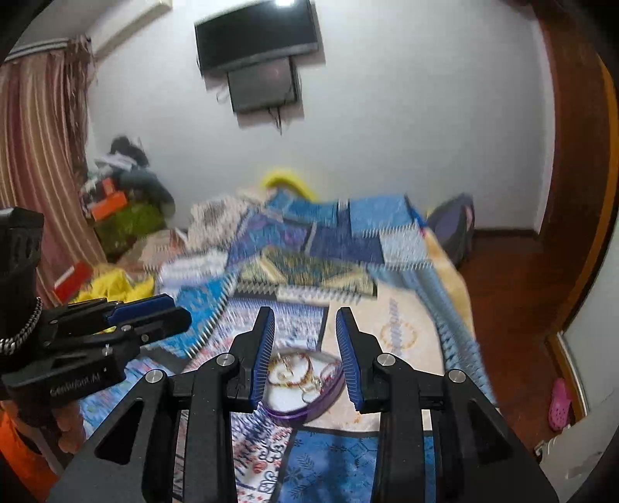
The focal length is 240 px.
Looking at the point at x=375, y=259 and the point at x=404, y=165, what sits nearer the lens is the point at x=375, y=259.
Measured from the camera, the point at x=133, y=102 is 120.3 centimeters away.
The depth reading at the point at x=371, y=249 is 63.1 centimeters.
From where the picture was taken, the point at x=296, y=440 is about 19.1 centimeters away.
